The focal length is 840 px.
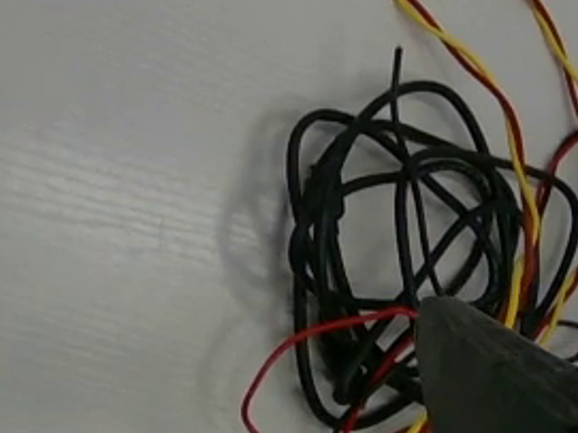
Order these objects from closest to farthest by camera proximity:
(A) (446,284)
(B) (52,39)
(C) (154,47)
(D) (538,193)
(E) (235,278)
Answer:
(B) (52,39)
(C) (154,47)
(E) (235,278)
(A) (446,284)
(D) (538,193)

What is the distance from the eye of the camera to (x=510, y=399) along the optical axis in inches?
4.23

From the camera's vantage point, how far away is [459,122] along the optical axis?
16.69 inches

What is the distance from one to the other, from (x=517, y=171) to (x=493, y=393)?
0.332m

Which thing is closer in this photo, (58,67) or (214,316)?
(58,67)

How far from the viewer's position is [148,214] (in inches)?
12.81

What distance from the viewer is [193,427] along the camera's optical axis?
33.8 centimetres

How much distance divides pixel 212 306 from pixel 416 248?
0.380 feet

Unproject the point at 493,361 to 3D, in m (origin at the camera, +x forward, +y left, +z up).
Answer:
(0.114, -0.027, -0.019)

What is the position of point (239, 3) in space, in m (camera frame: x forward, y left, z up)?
(0.349, 0.021, 0.089)

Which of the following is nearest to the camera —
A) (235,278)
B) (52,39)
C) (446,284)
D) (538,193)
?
(52,39)

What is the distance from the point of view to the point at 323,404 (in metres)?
0.364

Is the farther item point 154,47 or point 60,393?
point 154,47

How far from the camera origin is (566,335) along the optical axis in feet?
1.562

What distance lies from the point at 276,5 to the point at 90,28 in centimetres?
8.7

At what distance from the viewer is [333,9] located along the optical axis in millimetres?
378

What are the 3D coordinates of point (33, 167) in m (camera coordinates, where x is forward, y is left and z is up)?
(0.298, 0.093, 0.018)

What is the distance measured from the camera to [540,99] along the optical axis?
0.461m

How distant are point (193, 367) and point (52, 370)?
0.197 ft

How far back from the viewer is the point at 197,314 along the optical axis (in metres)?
0.339

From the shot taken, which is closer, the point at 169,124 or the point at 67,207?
the point at 67,207

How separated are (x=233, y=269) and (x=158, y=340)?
44 millimetres
